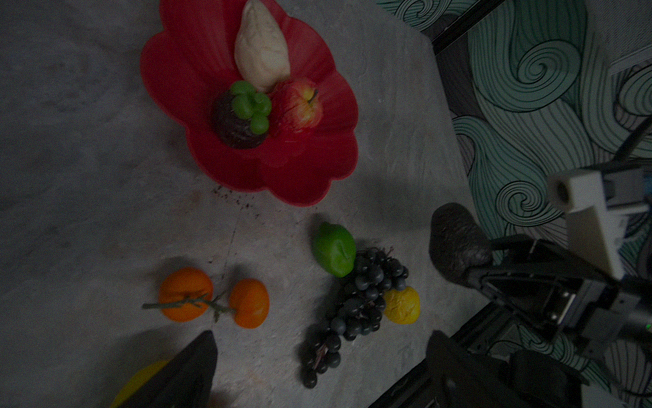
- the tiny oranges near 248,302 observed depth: 21 cm
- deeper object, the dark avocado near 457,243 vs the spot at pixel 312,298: the spot at pixel 312,298
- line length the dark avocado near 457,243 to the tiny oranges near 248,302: 20 cm
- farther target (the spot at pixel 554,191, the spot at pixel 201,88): the spot at pixel 201,88
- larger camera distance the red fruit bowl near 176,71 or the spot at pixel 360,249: the spot at pixel 360,249
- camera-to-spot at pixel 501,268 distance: 20 cm
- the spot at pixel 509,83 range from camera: 60 cm
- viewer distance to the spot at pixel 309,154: 32 cm
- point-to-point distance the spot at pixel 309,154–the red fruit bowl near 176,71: 17 cm
